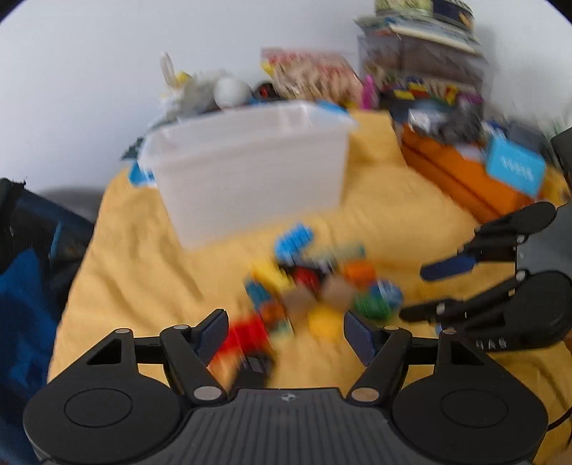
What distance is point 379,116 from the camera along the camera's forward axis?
44.8 centimetres

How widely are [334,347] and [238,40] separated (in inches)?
29.46

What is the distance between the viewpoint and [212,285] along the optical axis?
0.293 metres

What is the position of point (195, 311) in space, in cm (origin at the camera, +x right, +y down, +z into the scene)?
(-9.3, 5.8, 26.1)

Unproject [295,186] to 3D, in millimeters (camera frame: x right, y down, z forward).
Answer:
(12, -88, 336)

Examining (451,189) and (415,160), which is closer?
(451,189)

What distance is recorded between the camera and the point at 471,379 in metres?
0.057

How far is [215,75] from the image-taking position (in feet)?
1.717

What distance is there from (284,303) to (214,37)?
0.706 m

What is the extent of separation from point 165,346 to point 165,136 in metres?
0.380

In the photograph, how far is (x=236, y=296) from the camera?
279mm

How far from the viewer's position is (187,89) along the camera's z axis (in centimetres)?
49.3

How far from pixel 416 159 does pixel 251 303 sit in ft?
1.520

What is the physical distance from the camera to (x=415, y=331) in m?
0.237

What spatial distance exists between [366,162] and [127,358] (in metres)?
0.508

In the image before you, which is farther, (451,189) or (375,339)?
(451,189)

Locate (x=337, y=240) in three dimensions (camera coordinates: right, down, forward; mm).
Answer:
(67, -19, 344)

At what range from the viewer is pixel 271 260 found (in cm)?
29.2

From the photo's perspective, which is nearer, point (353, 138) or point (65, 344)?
point (65, 344)

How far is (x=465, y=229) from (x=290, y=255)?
277 mm

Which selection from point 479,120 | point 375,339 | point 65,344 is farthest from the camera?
point 479,120

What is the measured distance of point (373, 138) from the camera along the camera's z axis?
45.9 cm

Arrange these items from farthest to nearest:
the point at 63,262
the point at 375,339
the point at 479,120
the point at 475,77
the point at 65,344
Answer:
the point at 63,262 → the point at 475,77 → the point at 479,120 → the point at 65,344 → the point at 375,339
